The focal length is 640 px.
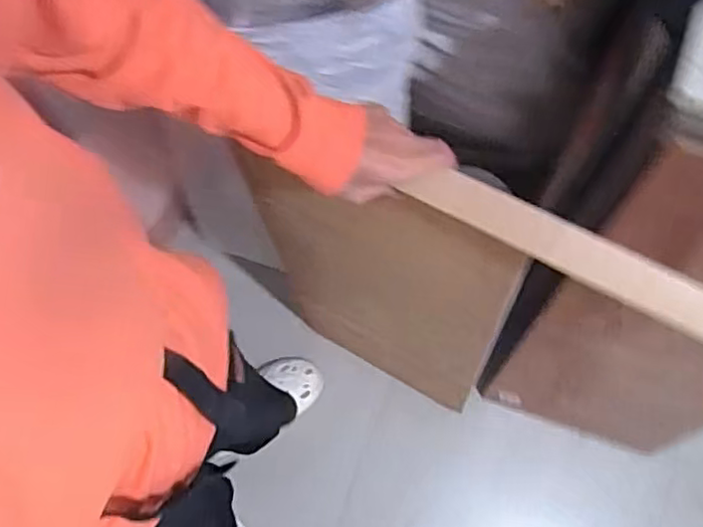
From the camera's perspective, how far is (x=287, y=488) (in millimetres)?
1371

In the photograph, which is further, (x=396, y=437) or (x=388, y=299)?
(x=396, y=437)

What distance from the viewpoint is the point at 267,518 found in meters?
1.340

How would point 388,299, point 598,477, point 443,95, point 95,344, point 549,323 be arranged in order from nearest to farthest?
point 95,344 < point 388,299 < point 549,323 < point 443,95 < point 598,477

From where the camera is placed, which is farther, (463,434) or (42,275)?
(463,434)

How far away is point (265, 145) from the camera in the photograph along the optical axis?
0.486 metres

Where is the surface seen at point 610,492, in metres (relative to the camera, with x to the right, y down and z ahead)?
(0.535, 0.473, 1.298)

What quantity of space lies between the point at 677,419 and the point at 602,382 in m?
0.143

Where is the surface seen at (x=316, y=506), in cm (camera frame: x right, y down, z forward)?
(-7.4, 51.4, 135.7)

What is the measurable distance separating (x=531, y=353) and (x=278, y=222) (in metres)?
0.514

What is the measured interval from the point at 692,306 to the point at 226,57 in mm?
405

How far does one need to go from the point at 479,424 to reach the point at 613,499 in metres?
0.307

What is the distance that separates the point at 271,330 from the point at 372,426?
30.9cm

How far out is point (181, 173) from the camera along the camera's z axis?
1129 millimetres

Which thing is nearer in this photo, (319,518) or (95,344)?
(95,344)

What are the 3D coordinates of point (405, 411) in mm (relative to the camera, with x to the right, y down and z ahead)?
(121, 329, 1421)

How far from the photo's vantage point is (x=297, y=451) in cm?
140.7

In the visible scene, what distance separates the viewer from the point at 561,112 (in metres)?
1.039

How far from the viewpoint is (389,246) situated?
0.729 metres

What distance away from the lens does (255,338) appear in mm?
1395

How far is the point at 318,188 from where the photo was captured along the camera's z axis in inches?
20.78

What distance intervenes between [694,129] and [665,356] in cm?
47.9

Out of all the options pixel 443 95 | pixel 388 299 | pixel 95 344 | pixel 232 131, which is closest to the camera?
pixel 95 344
